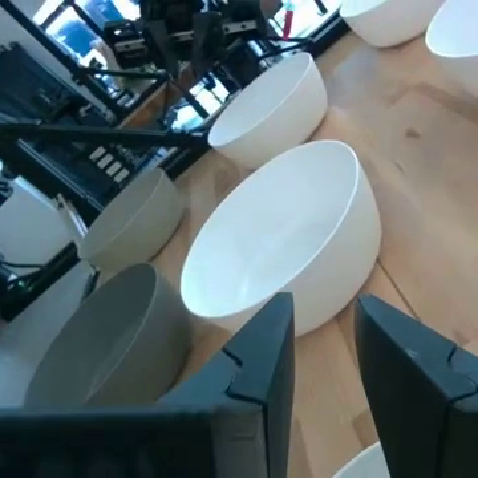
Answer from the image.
Find the left/right offset of the glossy white bowl seen at (270, 120) relative to the tips of the gripper. (Unit: cm) Answer in JSON. Positive means left.
=> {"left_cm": 3.6}
distance camera the glossy white bowl seen at (270, 120)
(Unit: cm) Answer in JSON.
=> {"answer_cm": 46.2}
